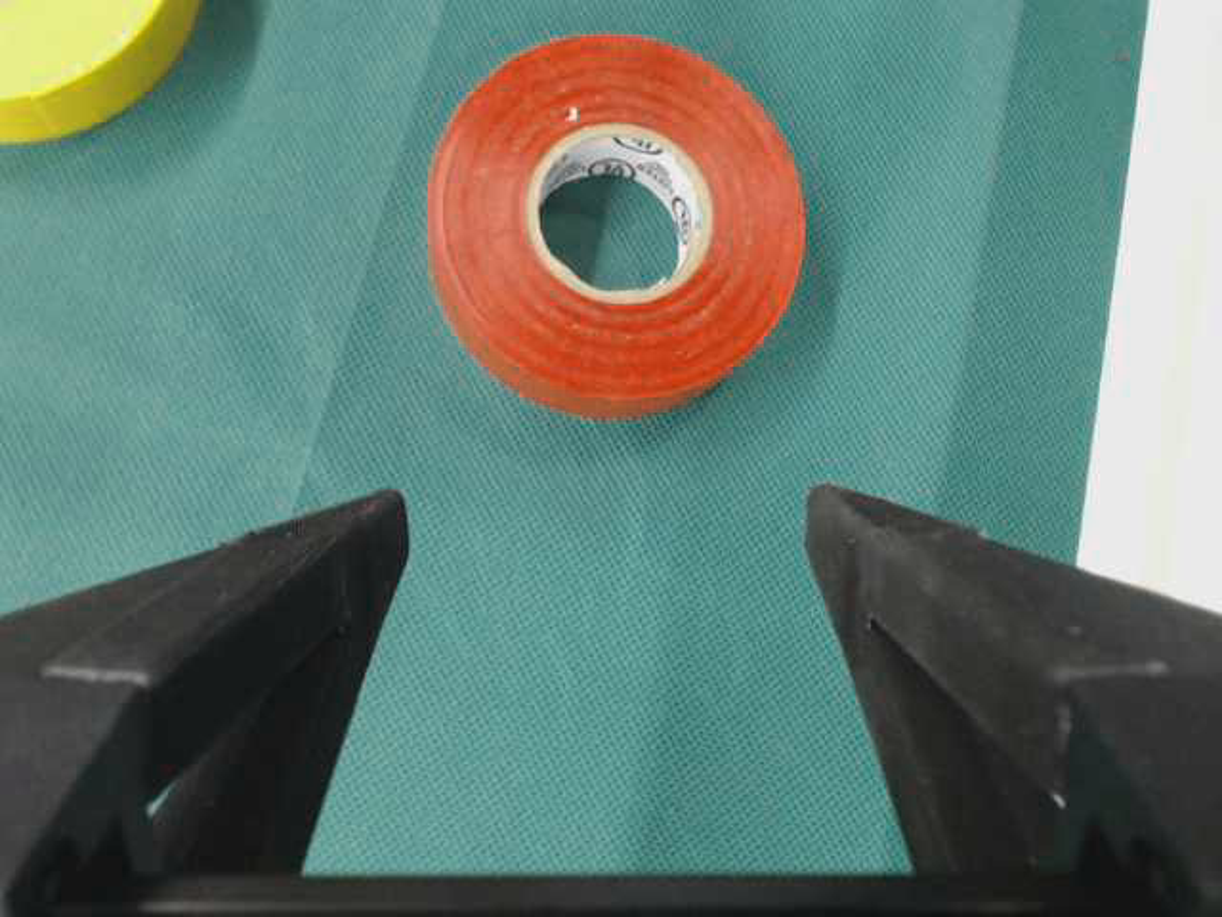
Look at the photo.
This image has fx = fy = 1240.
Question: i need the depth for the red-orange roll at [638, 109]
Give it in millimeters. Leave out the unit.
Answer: 243

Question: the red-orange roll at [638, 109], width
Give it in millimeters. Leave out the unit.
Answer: 73

